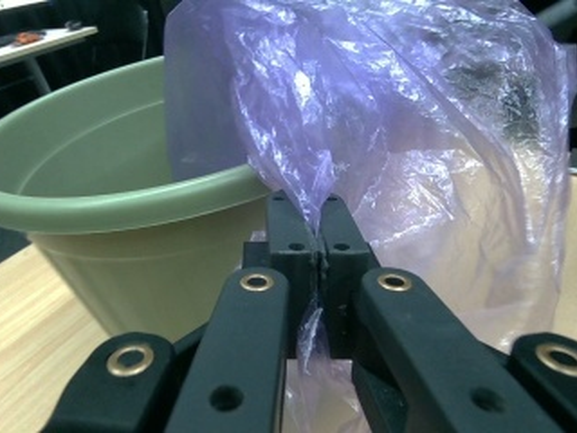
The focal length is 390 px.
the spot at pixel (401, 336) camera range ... 0.061 metres
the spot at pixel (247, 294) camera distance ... 0.071 metres
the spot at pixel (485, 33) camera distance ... 0.145 metres
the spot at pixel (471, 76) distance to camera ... 0.135 metres
